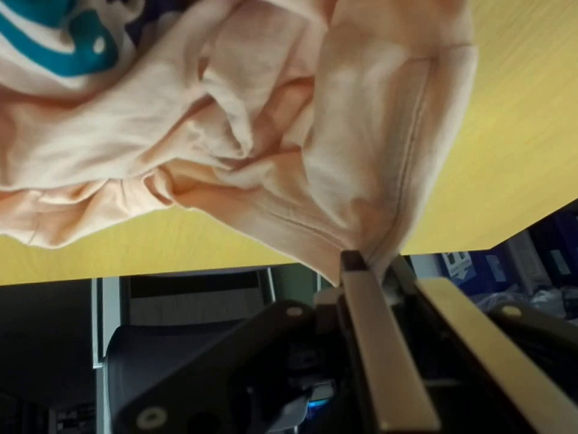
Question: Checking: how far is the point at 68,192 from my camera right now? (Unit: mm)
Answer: 216 mm

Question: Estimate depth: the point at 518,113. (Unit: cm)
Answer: 33 cm

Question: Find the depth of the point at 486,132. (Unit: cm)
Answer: 35 cm

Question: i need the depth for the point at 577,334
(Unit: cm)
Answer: 11 cm

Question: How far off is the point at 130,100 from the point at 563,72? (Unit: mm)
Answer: 279 mm

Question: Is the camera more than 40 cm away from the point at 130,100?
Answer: no

